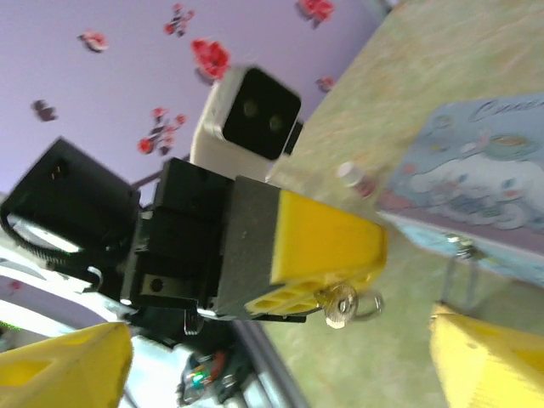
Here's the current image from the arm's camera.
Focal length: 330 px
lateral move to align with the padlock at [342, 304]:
right by 2.3 cm
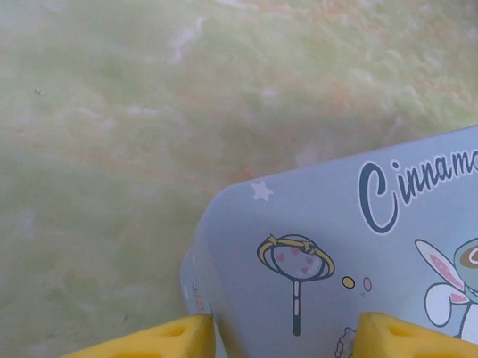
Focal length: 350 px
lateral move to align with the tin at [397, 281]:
right by 3.3 cm
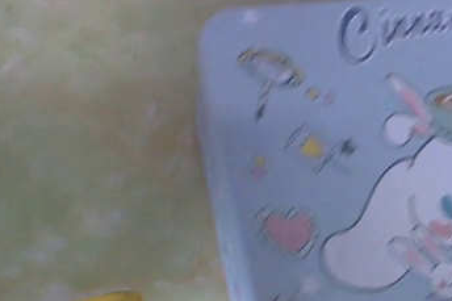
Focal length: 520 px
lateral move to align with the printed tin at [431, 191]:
right by 4.2 cm
